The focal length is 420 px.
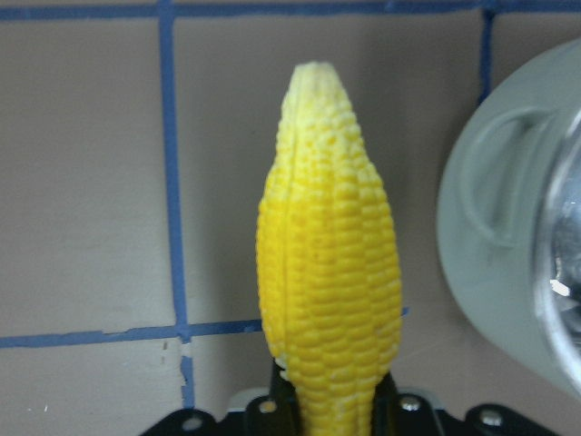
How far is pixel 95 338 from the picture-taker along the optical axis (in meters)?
0.36

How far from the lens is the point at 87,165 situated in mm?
340

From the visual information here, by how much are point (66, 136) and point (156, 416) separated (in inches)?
9.82

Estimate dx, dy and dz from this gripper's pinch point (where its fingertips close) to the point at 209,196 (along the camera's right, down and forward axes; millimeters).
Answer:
(-82, -75, 184)

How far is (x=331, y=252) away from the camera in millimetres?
119

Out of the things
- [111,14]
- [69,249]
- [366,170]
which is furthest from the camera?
[69,249]

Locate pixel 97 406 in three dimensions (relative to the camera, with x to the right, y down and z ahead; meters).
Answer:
(-0.172, 0.165, 0.365)

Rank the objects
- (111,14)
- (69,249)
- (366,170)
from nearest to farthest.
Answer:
1. (366,170)
2. (111,14)
3. (69,249)

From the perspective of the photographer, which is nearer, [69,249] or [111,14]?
[111,14]

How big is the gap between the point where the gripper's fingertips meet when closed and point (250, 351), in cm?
21.9

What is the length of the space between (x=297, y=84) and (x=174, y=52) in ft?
0.78

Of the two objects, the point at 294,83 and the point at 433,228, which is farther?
the point at 433,228

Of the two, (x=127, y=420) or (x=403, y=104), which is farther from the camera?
(x=127, y=420)

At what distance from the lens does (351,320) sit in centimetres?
12.1

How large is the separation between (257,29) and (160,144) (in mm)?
120

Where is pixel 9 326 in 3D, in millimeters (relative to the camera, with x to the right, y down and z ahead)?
(-240, 92, 351)

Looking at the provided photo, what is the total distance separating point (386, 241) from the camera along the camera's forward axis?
0.13m

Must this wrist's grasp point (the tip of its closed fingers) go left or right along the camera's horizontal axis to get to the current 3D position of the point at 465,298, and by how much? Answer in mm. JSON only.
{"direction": "right", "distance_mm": 117}

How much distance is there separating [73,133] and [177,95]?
0.294ft

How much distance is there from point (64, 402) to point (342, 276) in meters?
0.35

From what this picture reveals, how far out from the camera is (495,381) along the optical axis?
15.14 inches

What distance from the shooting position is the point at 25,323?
35.2 centimetres

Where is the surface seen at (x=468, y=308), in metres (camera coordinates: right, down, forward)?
(0.132, 0.069, 0.318)

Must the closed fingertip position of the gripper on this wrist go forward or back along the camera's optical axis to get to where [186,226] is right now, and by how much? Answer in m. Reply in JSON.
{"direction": "forward", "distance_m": 0.187}

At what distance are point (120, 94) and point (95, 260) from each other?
0.14 meters

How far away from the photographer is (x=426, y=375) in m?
0.38

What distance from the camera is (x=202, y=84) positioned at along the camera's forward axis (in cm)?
33.2
